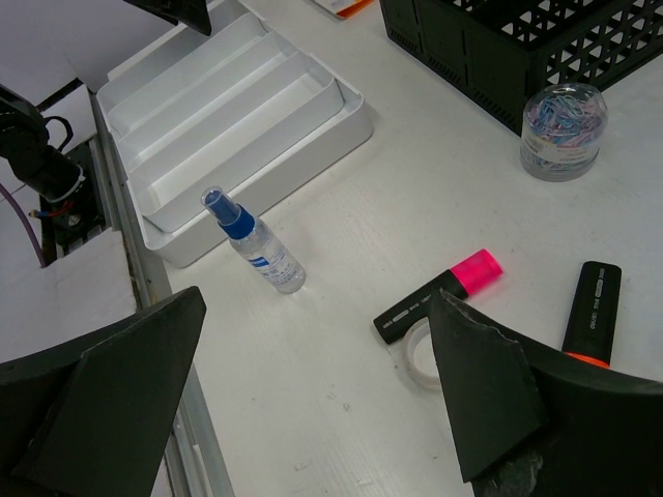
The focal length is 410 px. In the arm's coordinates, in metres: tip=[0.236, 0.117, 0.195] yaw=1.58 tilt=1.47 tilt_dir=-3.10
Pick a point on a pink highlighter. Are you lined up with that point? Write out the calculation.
Pink highlighter: pixel (480, 269)
Spot straight below the gripper: (399, 406)
Offset right in the image ≈ 0.073 m
Offset up in the image ≈ 0.091 m
Image right, in the arm's axes = (cos(yaw), sin(yaw)) = (cos(1.58), sin(1.58)) = (-0.009, 1.000)
Image up, in the arm's axes = (-sin(yaw), cos(yaw)) = (-1.000, -0.009)
Move = offset right × image right + offset up × image up = 0.073 × (-0.009, 1.000) + 0.091 × (-1.000, -0.009) = (-0.092, 0.072) m
New position = tip + move = (0.236, 0.117) + (-0.092, 0.072) = (0.144, 0.189) m
Length of the move = √((-0.092)² + 0.072²) = 0.117 m
Lined up (within 0.02 m)? 0.117 ≥ 0.02, so no
